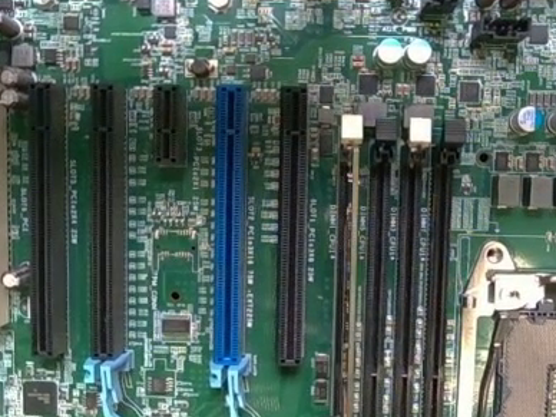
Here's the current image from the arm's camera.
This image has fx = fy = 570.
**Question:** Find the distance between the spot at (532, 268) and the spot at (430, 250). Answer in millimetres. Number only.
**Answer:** 35

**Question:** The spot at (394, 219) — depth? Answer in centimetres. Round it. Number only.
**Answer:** 19

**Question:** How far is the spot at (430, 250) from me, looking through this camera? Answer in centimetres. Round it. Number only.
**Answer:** 19

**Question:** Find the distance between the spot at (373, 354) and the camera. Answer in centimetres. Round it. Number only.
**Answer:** 19

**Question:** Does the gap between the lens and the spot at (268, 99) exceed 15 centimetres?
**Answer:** Yep.

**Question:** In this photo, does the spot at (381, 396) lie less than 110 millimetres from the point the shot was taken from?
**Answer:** Nope.

